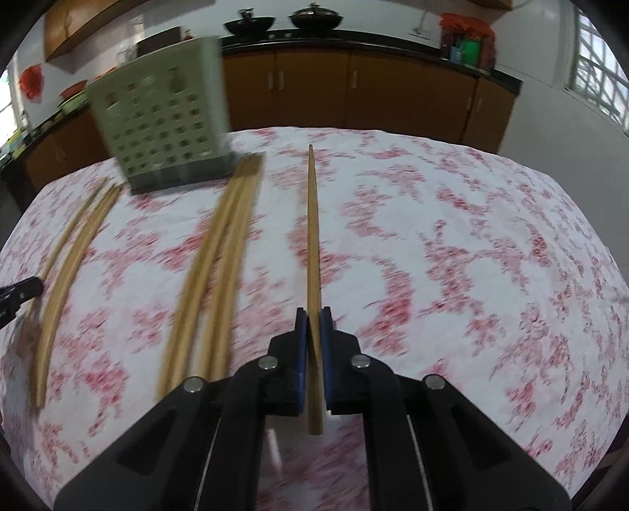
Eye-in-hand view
Estimate how far from the lens the spot at <371, 114> is. Answer in centimetres. Answer in JSON.
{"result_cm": 116.2}
Is the spot at <403, 121> out past 90 centimetres from the camera? Answer in JSON.
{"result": true}
Now determine: the spot at <125, 182> or the spot at <324, 434>, which is farther from the camera? Answer in JSON.
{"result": "spot at <125, 182>"}
Can you tell how far the spot at <258, 238> is from the camera? Answer in centimetres. Answer in JSON.
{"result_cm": 16.8}
Which is closer to where the photo was taken from, the spot at <190, 320> or the spot at <213, 235>? Answer in JSON.
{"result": "spot at <190, 320>"}
